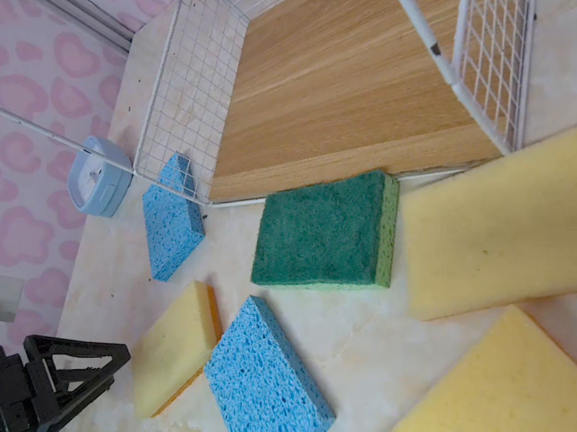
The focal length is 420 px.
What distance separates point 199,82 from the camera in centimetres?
55.1

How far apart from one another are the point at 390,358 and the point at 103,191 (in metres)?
0.482

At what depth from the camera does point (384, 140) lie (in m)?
0.283

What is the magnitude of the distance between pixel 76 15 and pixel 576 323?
0.863 m

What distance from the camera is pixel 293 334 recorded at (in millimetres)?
305

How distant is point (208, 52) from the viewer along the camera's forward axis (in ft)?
1.820

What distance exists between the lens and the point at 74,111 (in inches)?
31.60

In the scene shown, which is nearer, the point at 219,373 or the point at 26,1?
the point at 219,373

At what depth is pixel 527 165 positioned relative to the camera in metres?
0.195

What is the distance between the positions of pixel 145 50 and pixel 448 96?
1.974 ft

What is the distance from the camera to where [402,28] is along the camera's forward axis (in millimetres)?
303

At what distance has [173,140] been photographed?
558 mm

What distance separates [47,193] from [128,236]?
27.2 centimetres

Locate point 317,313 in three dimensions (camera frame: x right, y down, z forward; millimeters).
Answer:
(23, 67, 295)

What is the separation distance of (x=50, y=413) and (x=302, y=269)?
0.226 m

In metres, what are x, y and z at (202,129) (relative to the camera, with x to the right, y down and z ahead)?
(-0.095, -0.089, 0.510)

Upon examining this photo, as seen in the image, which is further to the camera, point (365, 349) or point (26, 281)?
point (26, 281)

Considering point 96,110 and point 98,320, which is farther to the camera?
point 96,110

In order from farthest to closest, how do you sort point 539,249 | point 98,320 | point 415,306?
point 98,320, point 415,306, point 539,249

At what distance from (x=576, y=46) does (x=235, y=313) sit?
0.301 m

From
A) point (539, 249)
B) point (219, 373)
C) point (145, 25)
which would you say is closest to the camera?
point (539, 249)

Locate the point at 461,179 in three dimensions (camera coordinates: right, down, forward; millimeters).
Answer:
(96, -18, 221)

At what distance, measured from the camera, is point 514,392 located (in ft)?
0.551
